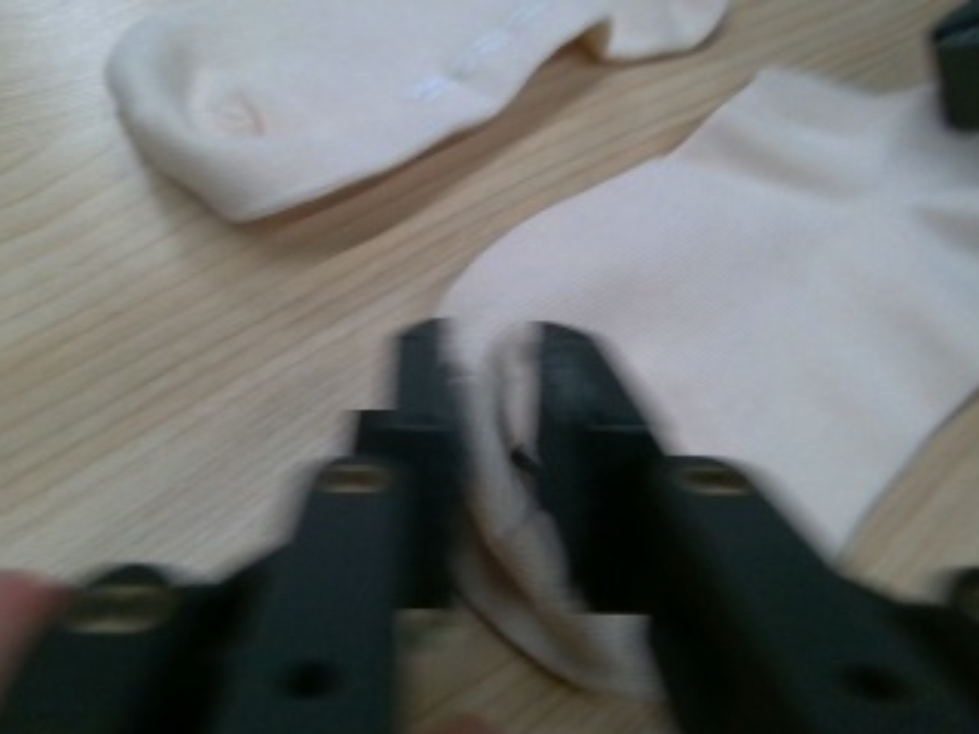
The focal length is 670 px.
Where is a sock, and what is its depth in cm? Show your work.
Position in the image: (809, 270)
Opposite edges: (610, 182), (866, 510)
Size in the image = √((866 − 610)² + (510 − 182)²) = 416 px
True size ≈ 8.6 cm
Distance from the camera = focal length × true size / size in the image = 670 × 8.6 / 416 = 13.9 cm
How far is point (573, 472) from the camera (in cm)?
8.1
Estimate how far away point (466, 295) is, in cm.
12.3
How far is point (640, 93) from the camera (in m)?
0.176
